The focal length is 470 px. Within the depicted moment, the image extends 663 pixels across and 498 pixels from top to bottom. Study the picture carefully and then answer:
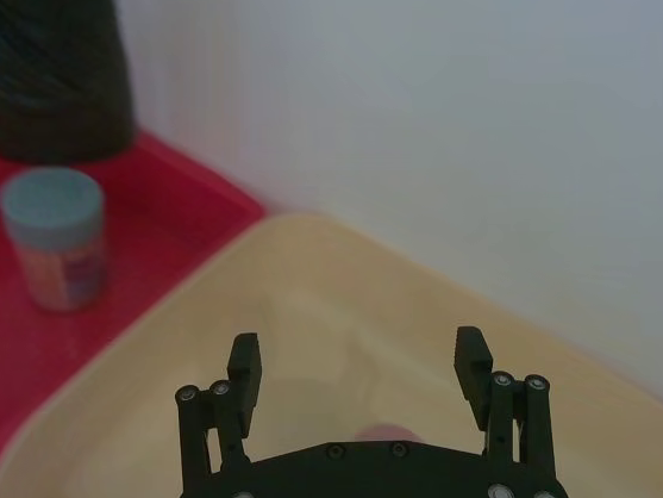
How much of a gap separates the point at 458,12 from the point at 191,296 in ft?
0.658

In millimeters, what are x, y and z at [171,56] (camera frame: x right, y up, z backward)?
(-107, 129, -311)

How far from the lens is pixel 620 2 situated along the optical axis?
0.193 metres

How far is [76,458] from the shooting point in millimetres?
231

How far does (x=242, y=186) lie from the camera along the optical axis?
340mm

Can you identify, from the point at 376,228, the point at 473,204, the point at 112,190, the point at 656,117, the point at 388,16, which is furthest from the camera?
the point at 112,190

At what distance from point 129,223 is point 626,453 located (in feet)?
1.242

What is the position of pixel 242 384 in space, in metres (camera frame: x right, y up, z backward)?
(-0.029, -0.043, -0.151)

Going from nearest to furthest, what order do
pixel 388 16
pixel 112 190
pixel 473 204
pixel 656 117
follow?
pixel 656 117, pixel 388 16, pixel 473 204, pixel 112 190

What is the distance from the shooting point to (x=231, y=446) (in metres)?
0.128

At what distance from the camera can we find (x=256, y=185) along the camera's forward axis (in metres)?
0.335

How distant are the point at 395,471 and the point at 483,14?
0.670ft

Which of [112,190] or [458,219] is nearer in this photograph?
[458,219]

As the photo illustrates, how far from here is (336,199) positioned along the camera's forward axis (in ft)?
1.037

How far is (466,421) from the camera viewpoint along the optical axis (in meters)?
0.318

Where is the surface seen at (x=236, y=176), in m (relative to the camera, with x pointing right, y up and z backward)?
(-0.069, 0.052, -0.338)

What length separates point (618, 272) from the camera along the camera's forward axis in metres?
0.255

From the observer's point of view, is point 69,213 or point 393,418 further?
point 393,418

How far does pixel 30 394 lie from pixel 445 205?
261 mm

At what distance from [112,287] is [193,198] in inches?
3.18

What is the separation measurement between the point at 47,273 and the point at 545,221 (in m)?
0.286

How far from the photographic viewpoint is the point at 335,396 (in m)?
0.306

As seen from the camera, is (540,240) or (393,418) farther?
(393,418)
